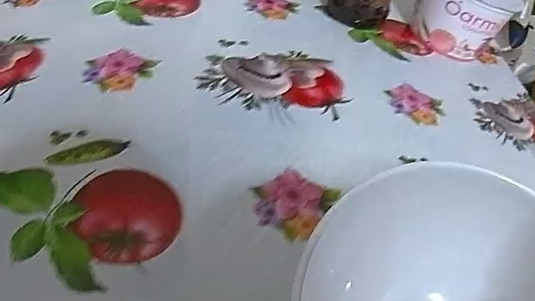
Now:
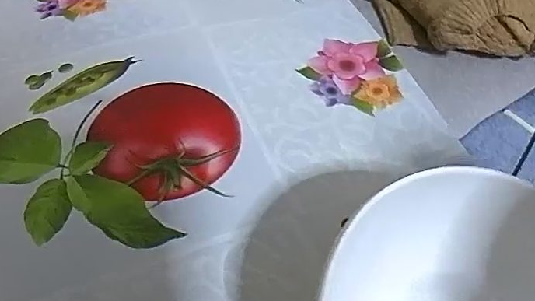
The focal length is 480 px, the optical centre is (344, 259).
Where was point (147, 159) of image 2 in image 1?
hidden
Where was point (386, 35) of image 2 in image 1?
out of view
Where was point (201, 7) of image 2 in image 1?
[492, 149]
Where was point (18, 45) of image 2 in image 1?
[380, 127]
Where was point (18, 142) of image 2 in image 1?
hidden
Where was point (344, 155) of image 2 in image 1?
out of view
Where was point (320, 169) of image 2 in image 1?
out of view
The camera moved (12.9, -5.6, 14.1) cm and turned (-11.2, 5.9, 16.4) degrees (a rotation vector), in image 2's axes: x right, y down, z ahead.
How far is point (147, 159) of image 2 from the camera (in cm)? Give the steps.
Same point in image 1: hidden, so can't triangulate
Depth ≈ 18.3 cm
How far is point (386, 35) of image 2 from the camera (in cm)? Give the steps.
Same point in image 1: out of view, so can't triangulate
Depth ≈ 48.9 cm
